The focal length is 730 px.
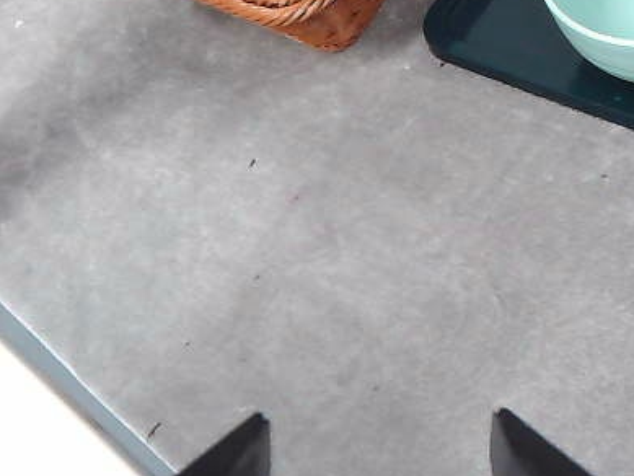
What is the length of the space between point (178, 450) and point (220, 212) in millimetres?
135

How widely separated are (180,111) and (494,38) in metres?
0.205

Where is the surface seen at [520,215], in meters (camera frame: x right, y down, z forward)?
(0.096, -0.010, 0.340)

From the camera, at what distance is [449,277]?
34.0 cm

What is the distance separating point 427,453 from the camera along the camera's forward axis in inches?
11.99

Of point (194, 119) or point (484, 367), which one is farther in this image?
point (194, 119)

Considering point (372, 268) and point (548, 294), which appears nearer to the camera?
point (548, 294)

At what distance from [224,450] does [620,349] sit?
23.0 cm

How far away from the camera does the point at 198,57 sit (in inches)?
19.74

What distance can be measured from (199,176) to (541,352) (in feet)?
0.765

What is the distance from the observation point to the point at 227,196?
42.8 cm

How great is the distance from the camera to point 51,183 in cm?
50.2

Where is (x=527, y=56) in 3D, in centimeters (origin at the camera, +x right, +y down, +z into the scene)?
(11.0, -9.5, 38.1)

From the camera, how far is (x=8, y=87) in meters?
0.579

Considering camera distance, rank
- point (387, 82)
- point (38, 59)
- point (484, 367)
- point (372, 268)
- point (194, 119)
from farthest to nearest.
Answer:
point (38, 59), point (194, 119), point (387, 82), point (372, 268), point (484, 367)

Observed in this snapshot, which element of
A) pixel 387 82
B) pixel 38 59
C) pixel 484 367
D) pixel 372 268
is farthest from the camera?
pixel 38 59

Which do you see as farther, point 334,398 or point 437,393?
point 334,398

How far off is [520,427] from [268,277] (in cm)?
28.2

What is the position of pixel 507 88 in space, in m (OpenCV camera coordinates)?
(0.100, -0.078, 0.381)

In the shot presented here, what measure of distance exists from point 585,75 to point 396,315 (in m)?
0.153

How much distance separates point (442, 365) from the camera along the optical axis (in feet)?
1.051

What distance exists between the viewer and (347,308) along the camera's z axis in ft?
1.167

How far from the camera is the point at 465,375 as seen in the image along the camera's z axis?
31.4cm
